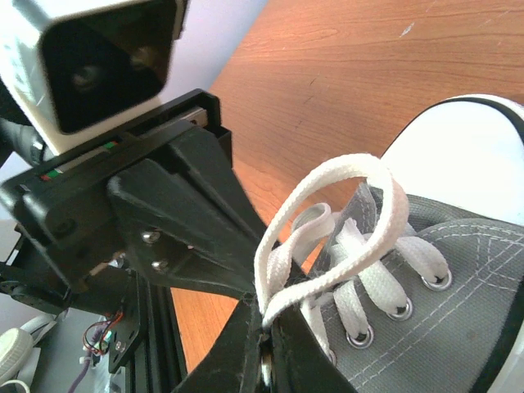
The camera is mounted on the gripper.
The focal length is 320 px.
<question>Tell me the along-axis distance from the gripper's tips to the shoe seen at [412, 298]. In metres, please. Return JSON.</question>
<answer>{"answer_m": 0.010}</answer>
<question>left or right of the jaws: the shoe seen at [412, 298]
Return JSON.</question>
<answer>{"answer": "right"}</answer>
